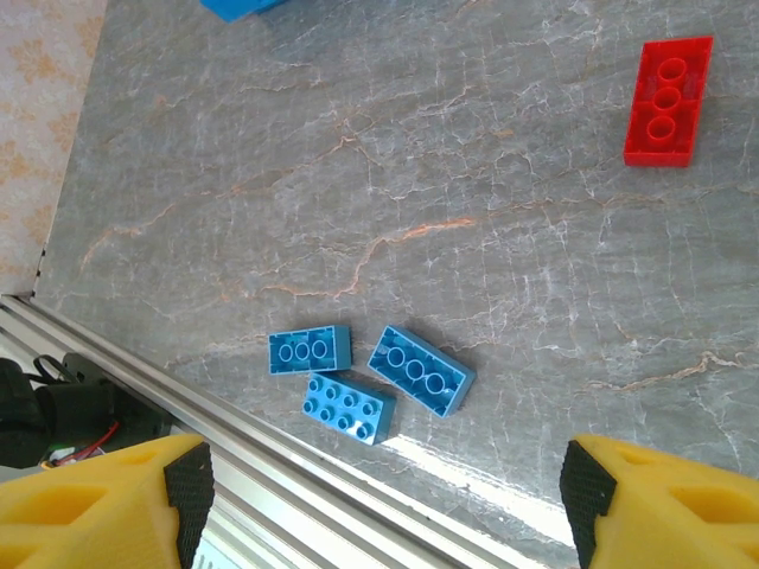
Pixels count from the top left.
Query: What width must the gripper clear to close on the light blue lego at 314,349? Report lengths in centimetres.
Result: Something like 3.1 cm.
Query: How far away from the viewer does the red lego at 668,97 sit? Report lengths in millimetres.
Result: It's roughly 246 mm from the lens.
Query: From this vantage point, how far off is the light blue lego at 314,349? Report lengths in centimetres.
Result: The depth is 34.0 cm.
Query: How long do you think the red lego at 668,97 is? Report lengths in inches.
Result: Estimated 2.6 in.
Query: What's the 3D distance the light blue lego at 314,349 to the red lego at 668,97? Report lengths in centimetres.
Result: Somewhere around 26.9 cm.
